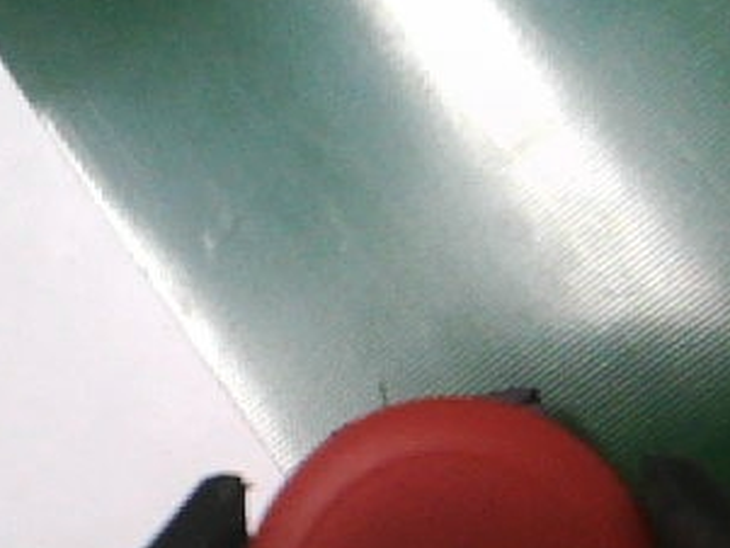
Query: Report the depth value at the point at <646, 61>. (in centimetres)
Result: 19.3
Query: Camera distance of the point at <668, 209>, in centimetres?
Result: 19.0
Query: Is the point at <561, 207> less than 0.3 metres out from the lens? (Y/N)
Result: Y
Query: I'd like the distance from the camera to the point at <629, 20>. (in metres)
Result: 0.195
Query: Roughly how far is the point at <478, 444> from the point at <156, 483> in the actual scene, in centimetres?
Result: 19.6
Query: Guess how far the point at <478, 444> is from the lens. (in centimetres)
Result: 10.0
